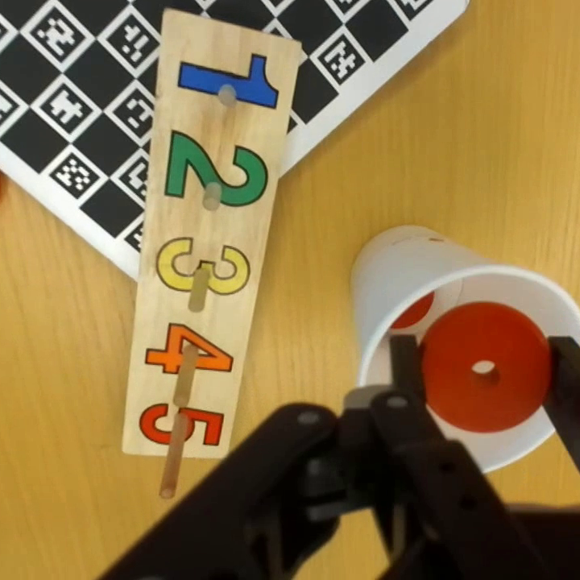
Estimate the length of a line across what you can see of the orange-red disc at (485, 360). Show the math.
Real size ≈ 3.7 cm
Opposite edges: (484, 302), (488, 432)
Apparent size = √((488 − 484)² + (432 − 302)²) = 130 px
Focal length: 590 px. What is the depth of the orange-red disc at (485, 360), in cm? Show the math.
Depth = focal length × real size / apparent size = 590 × 3.7 / 130 = 16.8 cm
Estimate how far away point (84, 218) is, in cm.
26.4
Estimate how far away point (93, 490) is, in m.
0.323
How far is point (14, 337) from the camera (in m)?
0.284
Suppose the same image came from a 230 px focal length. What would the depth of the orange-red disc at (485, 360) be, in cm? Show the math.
Depth = focal length × real size / apparent size = 230 × 3.7 / 130 = 6.5 cm
